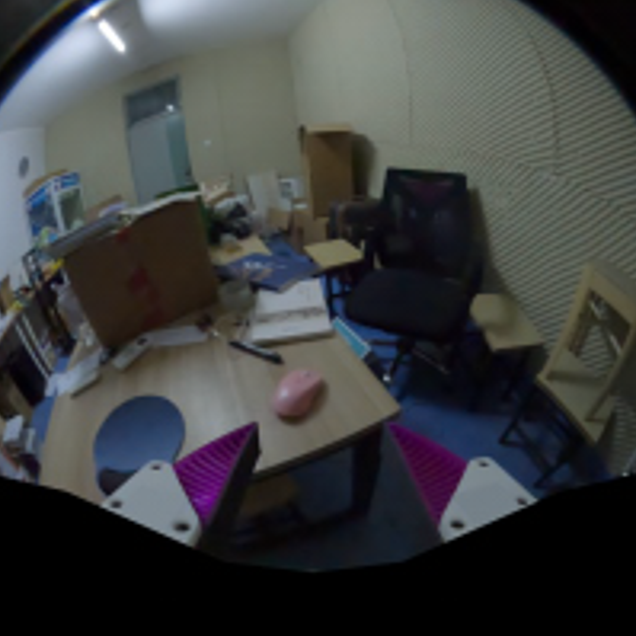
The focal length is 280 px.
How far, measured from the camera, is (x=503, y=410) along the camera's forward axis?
1.088m

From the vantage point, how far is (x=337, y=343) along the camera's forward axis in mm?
582

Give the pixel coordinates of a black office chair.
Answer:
[420, 266]

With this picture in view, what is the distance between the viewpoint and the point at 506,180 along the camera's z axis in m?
0.954

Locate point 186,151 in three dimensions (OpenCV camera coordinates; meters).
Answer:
(-1.784, -2.283, 3.013)

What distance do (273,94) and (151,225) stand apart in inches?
146.95

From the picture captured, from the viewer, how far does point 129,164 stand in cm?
274.6

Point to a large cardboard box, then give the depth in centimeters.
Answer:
(142, 273), 62.3 centimeters

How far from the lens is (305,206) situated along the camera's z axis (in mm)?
2723

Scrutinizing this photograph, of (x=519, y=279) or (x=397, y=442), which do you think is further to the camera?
(x=519, y=279)

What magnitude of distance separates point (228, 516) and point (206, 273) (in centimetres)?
72.3

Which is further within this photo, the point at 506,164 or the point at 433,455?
the point at 506,164

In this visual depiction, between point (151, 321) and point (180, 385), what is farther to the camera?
point (151, 321)

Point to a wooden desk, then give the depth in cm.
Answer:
[196,385], 51.6 cm

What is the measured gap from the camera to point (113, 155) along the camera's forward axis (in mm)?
2547

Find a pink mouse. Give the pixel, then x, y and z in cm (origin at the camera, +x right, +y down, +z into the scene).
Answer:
(298, 394), at (-3.0, 12.2, 43.6)

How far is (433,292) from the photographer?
1.200 metres

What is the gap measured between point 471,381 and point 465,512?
143.8 centimetres

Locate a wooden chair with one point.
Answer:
[596,353]

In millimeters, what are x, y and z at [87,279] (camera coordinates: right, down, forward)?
(-605, -102, 540)

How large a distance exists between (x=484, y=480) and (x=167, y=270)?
0.767 metres

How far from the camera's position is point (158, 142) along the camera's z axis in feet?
9.074
